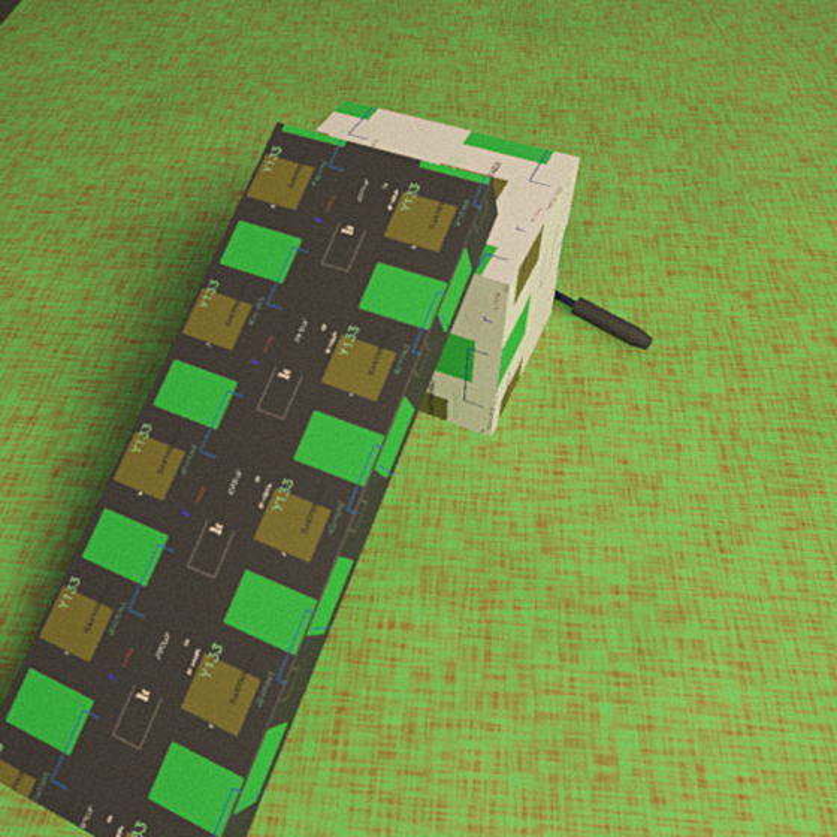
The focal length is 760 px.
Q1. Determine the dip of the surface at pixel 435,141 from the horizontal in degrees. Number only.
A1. 0

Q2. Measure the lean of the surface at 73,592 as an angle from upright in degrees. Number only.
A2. 65

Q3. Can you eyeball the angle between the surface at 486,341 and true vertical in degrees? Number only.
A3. 0

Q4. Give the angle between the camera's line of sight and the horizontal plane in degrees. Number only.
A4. 52

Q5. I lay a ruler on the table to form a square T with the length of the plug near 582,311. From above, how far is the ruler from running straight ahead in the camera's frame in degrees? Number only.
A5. 40

